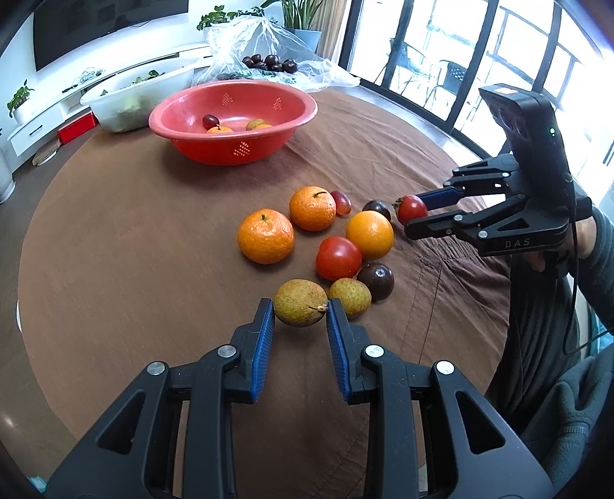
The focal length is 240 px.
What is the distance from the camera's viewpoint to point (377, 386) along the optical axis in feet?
0.213

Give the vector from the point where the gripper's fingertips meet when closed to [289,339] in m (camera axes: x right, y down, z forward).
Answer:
(-0.007, 0.027, 0.018)

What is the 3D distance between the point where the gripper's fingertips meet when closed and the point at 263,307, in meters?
0.027

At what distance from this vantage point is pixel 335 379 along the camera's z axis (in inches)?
5.32

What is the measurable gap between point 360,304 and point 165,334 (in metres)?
0.134

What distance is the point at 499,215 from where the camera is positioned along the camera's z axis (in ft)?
0.428

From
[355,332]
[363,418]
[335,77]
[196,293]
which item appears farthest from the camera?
[335,77]

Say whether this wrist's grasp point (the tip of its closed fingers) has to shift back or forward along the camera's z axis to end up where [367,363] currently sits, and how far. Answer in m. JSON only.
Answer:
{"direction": "back", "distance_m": 0.057}

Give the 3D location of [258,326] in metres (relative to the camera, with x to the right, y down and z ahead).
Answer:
(-0.018, 0.034, 0.095)

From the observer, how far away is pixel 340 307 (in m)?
0.110

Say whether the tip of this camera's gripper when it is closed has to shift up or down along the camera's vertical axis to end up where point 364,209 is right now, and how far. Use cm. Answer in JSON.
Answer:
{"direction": "up", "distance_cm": 6.8}

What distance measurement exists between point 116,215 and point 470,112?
2.565 metres

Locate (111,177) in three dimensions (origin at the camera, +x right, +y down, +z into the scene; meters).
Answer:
(-0.236, -0.087, 0.218)

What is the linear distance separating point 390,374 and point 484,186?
208 millimetres

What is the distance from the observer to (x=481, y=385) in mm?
131

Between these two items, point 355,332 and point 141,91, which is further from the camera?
point 141,91

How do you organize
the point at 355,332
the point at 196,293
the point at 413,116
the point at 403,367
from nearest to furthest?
1. the point at 403,367
2. the point at 355,332
3. the point at 196,293
4. the point at 413,116

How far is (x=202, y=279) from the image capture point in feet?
0.542

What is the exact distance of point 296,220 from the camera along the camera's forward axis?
192 millimetres

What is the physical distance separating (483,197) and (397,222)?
21.9cm

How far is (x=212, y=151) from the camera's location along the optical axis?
203 mm

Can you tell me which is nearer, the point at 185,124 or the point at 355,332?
the point at 355,332

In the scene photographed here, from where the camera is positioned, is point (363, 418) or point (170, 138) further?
point (170, 138)

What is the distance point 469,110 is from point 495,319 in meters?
2.380

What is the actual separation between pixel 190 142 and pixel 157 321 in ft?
0.517

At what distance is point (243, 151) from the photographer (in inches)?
8.42

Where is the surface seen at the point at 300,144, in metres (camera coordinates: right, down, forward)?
(0.000, -0.132, 0.287)
